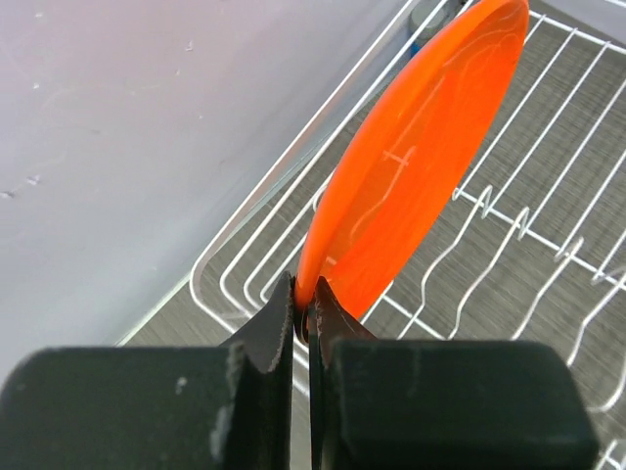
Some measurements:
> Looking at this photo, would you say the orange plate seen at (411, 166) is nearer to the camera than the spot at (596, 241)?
yes
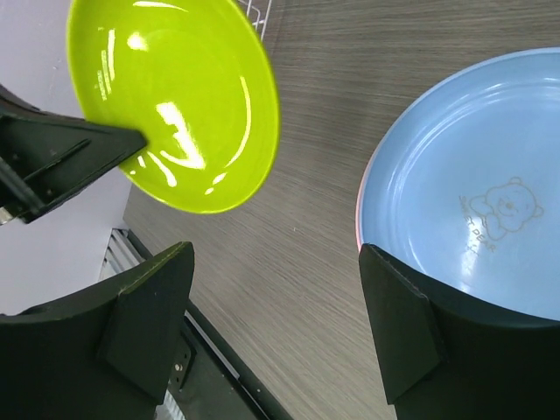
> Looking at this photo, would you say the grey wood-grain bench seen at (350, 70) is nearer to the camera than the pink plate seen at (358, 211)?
no
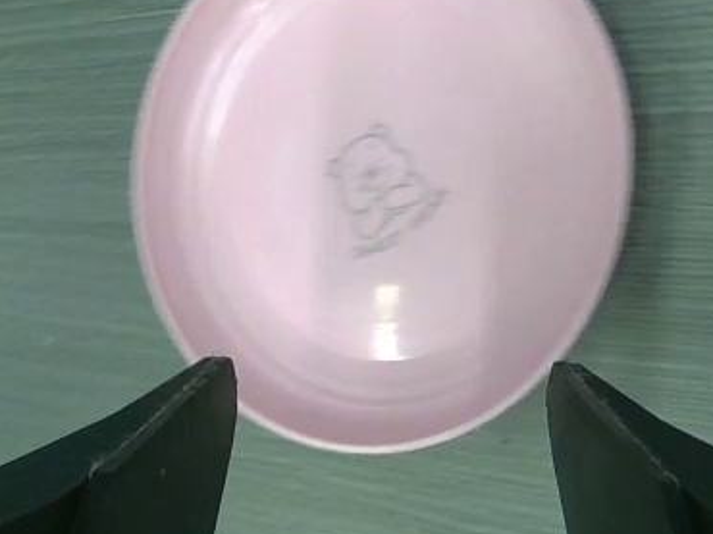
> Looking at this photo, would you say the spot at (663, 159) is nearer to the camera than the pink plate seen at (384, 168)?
yes
